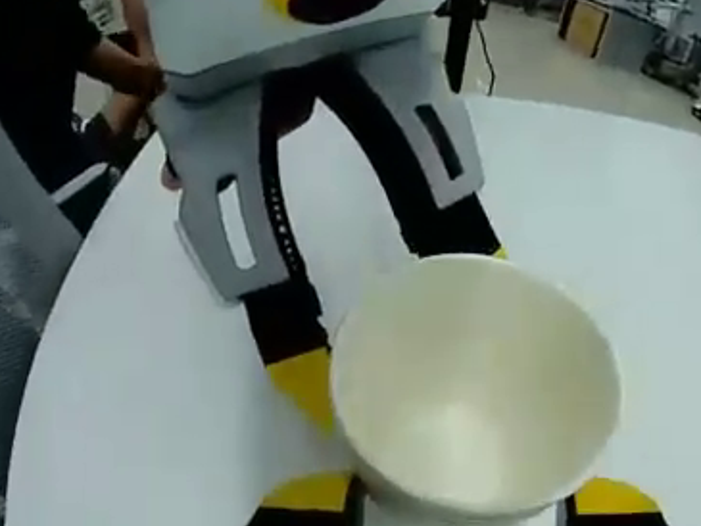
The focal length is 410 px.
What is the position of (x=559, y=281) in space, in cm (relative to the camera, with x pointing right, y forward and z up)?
(15.1, 26.6, -1.3)

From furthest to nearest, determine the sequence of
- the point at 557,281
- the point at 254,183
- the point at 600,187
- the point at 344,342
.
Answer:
1. the point at 600,187
2. the point at 557,281
3. the point at 254,183
4. the point at 344,342

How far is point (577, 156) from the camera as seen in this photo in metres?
0.40

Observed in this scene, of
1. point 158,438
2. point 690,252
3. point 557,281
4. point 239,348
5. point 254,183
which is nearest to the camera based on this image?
point 254,183

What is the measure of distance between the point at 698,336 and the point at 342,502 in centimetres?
29.7

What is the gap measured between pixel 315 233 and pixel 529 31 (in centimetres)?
509.8

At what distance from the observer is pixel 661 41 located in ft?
9.70

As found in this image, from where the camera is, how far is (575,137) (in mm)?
443

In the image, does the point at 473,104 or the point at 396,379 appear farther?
the point at 473,104

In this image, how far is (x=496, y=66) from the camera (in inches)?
109.61

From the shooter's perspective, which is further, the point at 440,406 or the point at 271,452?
the point at 271,452

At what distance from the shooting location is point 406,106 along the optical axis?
0.13 metres

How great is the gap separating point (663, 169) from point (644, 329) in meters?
0.32

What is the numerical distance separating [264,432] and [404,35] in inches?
7.56

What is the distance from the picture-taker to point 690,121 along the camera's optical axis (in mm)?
2473

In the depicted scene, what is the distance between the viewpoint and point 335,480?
9.8 cm

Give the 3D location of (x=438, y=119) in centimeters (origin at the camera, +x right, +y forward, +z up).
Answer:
(2.8, 12.9, 4.9)

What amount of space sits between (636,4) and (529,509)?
5.14 metres

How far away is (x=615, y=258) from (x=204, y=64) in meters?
0.33

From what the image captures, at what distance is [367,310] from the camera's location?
105 millimetres

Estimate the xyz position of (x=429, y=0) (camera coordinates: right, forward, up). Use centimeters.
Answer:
(1.6, 8.9, 6.9)

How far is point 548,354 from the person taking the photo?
102 millimetres

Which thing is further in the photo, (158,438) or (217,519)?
(158,438)
